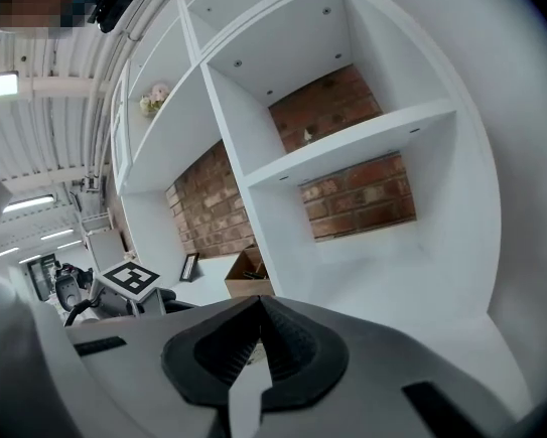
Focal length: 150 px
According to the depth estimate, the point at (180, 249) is 741 mm from the camera.
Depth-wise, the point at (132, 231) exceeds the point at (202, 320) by 477 mm.
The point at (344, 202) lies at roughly 429 mm from the camera.
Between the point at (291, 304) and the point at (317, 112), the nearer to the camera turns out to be the point at (291, 304).
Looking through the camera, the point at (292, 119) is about 439 mm away.
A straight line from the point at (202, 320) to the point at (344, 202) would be 450 mm long.
